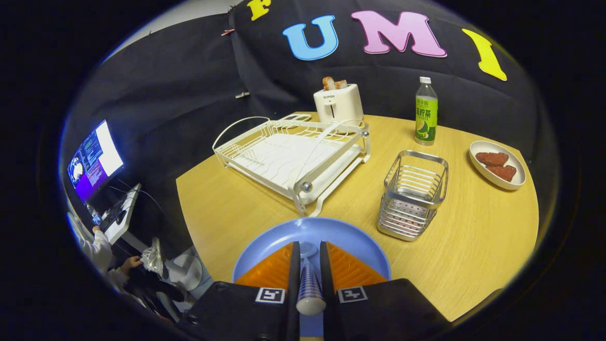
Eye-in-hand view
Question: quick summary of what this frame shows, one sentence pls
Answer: A gripper holds a blue item over a wooden table set with a white rack, a metal basket, a toaster, a bottle and a small dish of reddish-brown pieces, with colourful letters on a black curtain behind.

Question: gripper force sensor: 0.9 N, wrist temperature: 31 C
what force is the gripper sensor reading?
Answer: 0.9 N

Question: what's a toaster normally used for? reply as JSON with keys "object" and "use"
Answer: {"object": "toaster", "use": "toasting bread"}

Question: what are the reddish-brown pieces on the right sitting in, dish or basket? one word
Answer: Dish

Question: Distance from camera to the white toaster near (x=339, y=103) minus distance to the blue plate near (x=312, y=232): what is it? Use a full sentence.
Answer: The distance from the camera to the white toaster near (x=339, y=103) minus the distance to the blue plate near (x=312, y=232) comes out to 21 cm.

